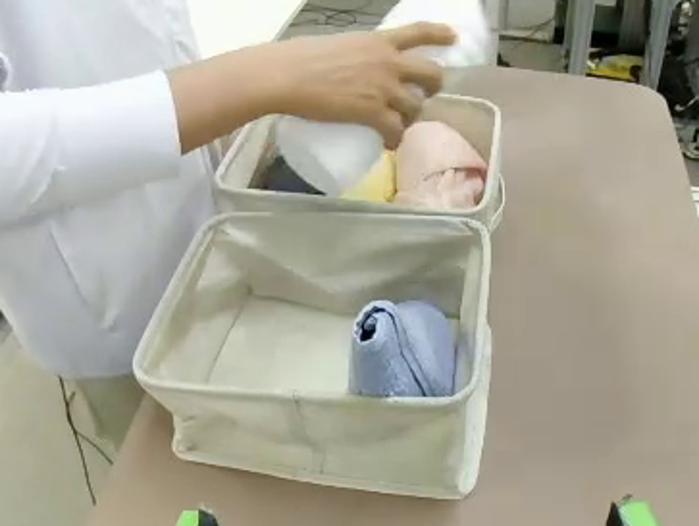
Guess how far the spot at pixel <441, 515> is from the lens.
=> around 56.1 cm
Pick the farther one: the spot at pixel <432, 494> or the spot at pixel <22, 403>.
=> the spot at pixel <22, 403>
How far does the camera sit from the spot at pixel <280, 97>?
=> around 49.1 cm
Of the spot at pixel <445, 301> and the spot at pixel <466, 359>, which has the smaller depth?
=> the spot at pixel <466, 359>
What distance is the spot at pixel <465, 130> from the camera at?
=> around 82.7 cm
How far from the spot at pixel <441, 515> is the spot at pixel <22, 403>?
=> around 159.0 cm
